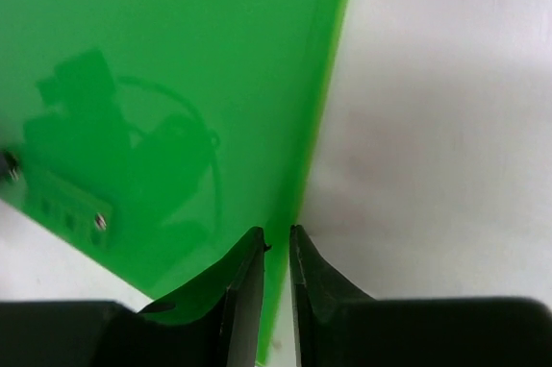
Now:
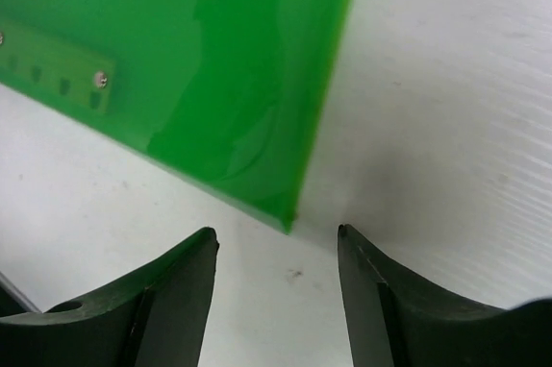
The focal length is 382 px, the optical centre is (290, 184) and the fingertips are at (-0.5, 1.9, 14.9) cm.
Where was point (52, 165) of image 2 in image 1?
[64, 280]
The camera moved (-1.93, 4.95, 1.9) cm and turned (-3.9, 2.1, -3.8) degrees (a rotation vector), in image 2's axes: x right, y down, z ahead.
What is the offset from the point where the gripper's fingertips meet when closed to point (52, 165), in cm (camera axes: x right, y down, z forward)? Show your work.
In image 1: (64, 280)
Lens distortion: small
Corrected for the turn = (64, 280) rotated by (3.9, -2.1, 3.8) degrees = (43, 239)
Shift in y = 239 - 165 = 74 px
Pixels from centre = 239 - 184 = 55 px
Depth = (focal length · move down - pixels from centre · move ahead) / shift = (382 · 4.95 - 55 · 1.9) / 74 = (1890.9 - 104.5) / 74 = 1786.4 / 74 = 24.1 cm
Right of the camera ≈ -15.2 cm
Down from the camera ≈ -1.2 cm
Offset = (right, down, depth) - fingertips = (-15.2, -1.2, 24.1) - (-0.5, 1.9, 14.9) = (-14.7, -3.1, 9.2) cm
Between the fingers? no
